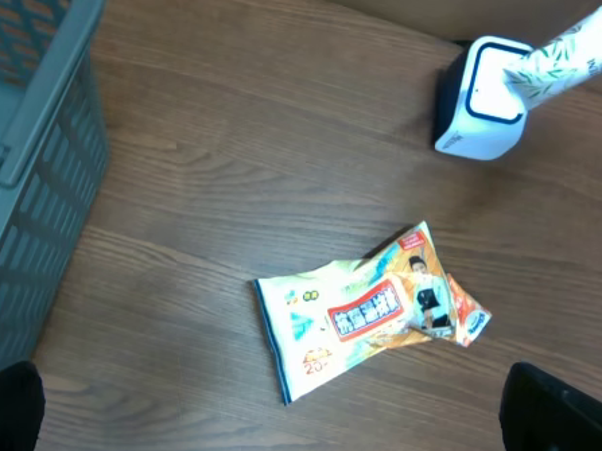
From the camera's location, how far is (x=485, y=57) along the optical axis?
52.2 cm

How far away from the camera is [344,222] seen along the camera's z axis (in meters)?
0.538

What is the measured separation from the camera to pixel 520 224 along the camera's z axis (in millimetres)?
591

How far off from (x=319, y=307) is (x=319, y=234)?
3.69 inches

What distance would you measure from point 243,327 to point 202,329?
1.77 inches

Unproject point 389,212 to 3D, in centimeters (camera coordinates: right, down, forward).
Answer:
(10.9, -1.6, 55.4)

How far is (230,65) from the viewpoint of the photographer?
54.7 cm

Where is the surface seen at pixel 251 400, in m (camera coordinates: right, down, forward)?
(-0.055, 0.193, 0.475)

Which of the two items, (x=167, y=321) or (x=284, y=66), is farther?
(x=284, y=66)

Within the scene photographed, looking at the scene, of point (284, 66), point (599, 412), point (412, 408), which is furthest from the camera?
point (284, 66)

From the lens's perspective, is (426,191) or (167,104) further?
(426,191)

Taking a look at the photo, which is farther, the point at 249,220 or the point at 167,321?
the point at 249,220

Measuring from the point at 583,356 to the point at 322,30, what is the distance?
1.751 feet

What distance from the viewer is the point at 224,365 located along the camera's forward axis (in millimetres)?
475

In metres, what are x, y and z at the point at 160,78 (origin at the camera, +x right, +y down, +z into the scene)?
(-0.171, -0.179, 0.523)

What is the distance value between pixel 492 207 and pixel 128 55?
1.631 ft

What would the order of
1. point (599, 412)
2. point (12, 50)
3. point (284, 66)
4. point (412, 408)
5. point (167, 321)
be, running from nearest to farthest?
1. point (599, 412)
2. point (12, 50)
3. point (167, 321)
4. point (412, 408)
5. point (284, 66)

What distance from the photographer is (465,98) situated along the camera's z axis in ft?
1.724

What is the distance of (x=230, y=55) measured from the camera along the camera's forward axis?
549mm

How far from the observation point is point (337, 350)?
1.548 feet

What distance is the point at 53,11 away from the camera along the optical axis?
313 mm

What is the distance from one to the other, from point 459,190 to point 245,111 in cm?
29.1

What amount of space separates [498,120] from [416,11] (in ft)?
0.601
